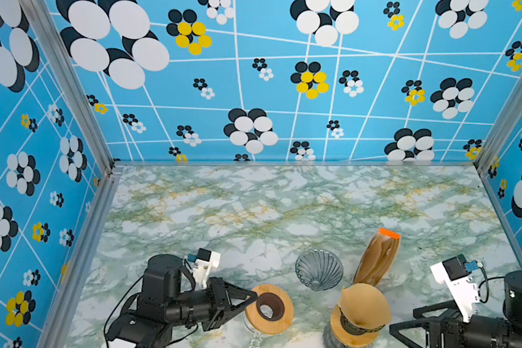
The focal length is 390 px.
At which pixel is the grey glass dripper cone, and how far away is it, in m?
(317, 269), 0.952 m
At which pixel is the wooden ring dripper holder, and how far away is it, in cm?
(353, 338), 78.1 cm
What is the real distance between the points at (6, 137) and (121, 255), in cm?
39.2
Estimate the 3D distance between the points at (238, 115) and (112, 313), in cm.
68.6
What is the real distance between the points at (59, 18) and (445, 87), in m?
0.986
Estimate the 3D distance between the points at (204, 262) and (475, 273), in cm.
46.6
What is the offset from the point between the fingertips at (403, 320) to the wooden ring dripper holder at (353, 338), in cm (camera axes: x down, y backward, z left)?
7.7, -13.5, 5.4
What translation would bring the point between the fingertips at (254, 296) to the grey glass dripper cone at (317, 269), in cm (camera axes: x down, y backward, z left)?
-2.0, -18.3, -14.5
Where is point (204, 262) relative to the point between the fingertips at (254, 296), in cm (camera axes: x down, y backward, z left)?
-7.0, 1.2, 9.7
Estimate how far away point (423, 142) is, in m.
1.213
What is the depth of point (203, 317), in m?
0.694
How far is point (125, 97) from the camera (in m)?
1.084
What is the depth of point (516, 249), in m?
1.091
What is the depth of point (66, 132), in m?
1.053
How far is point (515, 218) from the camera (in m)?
1.102
